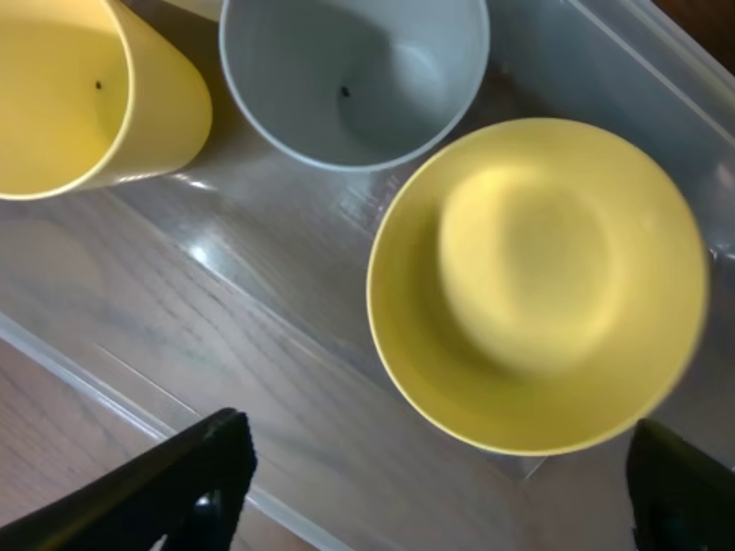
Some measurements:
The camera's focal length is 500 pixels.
- Fingertips to the container at [170, 285]: how far?
- 20.2 cm
